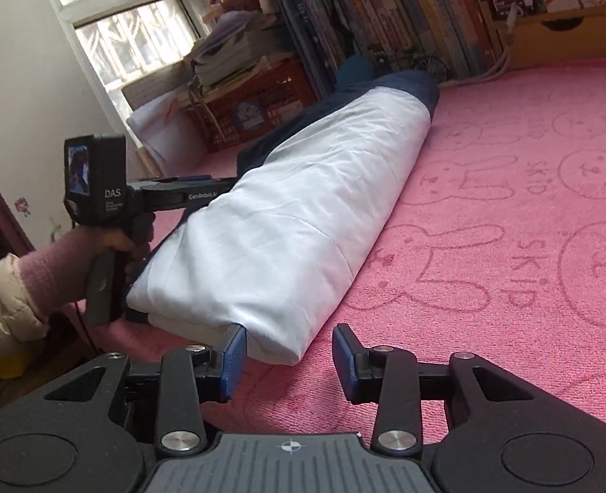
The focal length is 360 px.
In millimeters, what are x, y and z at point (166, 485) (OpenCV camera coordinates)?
(-20, 36, 44)

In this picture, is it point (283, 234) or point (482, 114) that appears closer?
point (283, 234)

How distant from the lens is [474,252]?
20.0cm

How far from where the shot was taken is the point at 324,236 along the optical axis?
0.20 m

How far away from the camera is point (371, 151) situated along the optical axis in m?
0.26

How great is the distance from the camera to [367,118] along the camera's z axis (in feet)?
0.96

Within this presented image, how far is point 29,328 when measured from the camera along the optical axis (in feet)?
0.89

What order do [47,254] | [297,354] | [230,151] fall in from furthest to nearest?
[230,151]
[47,254]
[297,354]

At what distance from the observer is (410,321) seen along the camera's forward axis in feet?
0.59

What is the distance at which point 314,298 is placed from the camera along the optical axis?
180 millimetres

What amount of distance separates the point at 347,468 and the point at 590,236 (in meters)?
0.19

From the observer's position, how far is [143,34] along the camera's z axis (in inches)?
32.28

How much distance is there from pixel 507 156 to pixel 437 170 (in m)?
0.07

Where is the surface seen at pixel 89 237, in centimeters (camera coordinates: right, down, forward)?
(-19.4, -0.8, 29.7)

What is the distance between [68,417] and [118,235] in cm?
28.9

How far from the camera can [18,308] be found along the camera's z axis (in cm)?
26.1

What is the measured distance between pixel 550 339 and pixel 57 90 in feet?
2.96

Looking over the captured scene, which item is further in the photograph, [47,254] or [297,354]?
[47,254]

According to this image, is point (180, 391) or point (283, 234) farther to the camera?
point (283, 234)

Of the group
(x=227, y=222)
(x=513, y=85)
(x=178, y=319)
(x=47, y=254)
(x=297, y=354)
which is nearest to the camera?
(x=297, y=354)

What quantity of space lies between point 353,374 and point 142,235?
299 millimetres

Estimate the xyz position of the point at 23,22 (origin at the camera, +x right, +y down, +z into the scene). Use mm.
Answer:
(-626, -507, 535)

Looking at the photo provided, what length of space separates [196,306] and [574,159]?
11.22 inches
